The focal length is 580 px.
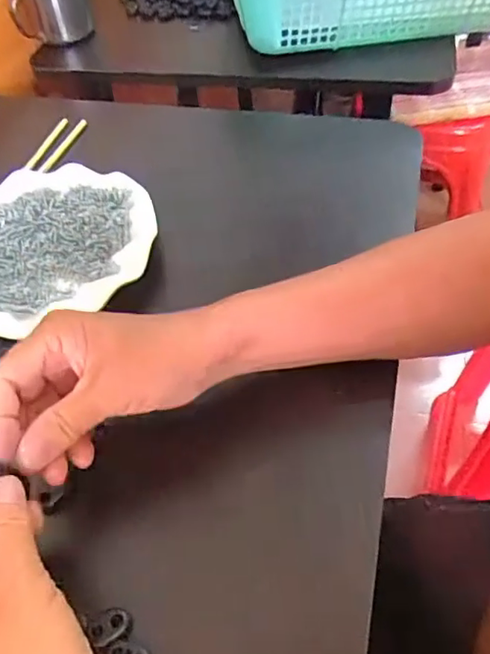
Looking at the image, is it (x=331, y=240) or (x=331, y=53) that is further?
(x=331, y=53)

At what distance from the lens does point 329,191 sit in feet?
1.780

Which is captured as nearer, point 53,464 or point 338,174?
point 53,464

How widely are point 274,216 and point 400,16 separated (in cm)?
27.3

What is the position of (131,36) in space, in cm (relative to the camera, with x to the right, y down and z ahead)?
(-15.1, -38.7, 74.8)

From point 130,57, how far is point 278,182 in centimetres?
36.0

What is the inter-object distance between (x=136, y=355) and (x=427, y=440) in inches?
42.04

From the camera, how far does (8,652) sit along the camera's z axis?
0.213 metres

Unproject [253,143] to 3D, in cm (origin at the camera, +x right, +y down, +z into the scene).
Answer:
(0.8, -17.5, 54.5)

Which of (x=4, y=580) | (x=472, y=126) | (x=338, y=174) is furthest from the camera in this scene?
(x=472, y=126)

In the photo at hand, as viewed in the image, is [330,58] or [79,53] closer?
[330,58]

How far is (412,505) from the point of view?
464 millimetres

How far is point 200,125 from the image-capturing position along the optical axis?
0.556m

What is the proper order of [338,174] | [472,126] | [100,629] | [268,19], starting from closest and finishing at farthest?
[100,629] < [338,174] < [268,19] < [472,126]

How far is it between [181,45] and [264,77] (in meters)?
0.187

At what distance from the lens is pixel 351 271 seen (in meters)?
0.348

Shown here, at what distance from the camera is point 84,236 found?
1.469 ft

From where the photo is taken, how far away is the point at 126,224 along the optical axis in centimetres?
45.0

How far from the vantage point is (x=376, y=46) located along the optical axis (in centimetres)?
64.1

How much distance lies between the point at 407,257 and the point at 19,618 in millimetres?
274

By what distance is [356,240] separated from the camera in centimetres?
55.3

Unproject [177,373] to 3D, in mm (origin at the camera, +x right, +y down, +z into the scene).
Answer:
(-35, 24, 301)

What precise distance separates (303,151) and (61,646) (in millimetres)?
455
